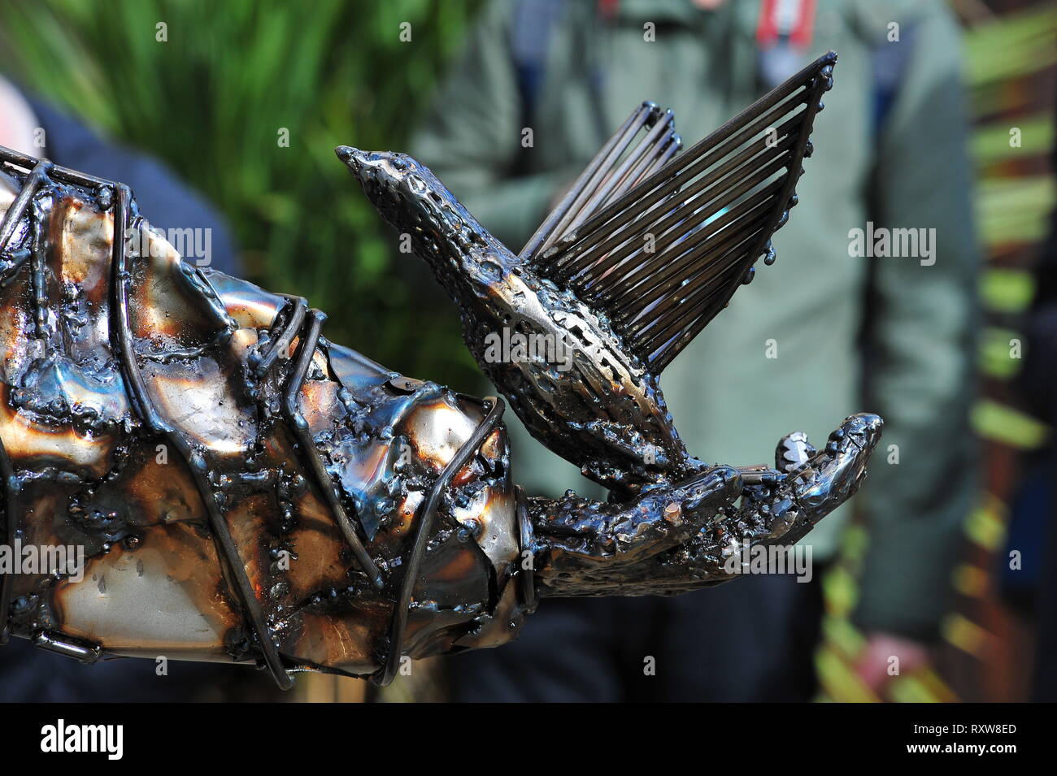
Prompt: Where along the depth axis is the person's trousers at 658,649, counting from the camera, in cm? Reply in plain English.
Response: The range from the camera to the person's trousers at 658,649 is 150 centimetres.

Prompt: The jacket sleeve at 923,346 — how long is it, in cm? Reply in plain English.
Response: Tip to tip, the jacket sleeve at 923,346 measures about 62 centimetres.

